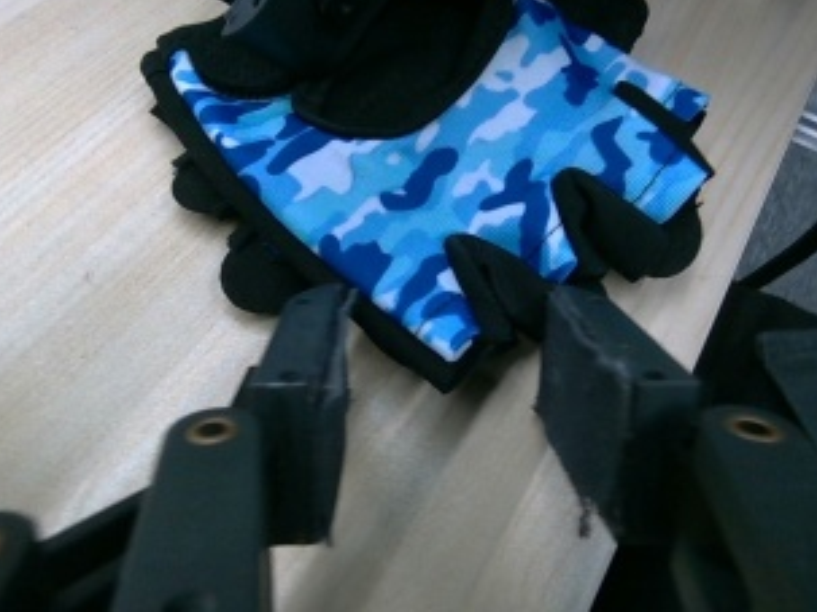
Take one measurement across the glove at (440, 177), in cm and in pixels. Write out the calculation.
Real size ~ 10.1 cm
Edge pixels: (248, 225), (701, 113)
Apparent size = sqrt((701 - 248)**2 + (225 - 113)**2) = 467 px
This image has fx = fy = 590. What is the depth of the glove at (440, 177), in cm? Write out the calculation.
Distance = focal length * real size / apparent size = 590 * 10.1 / 467 = 12.8 cm
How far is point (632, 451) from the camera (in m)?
0.069
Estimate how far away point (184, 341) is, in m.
0.114
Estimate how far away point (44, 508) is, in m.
0.098
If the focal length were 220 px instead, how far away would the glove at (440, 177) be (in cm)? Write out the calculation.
Distance = focal length * real size / apparent size = 220 * 10.1 / 467 = 4.8 cm
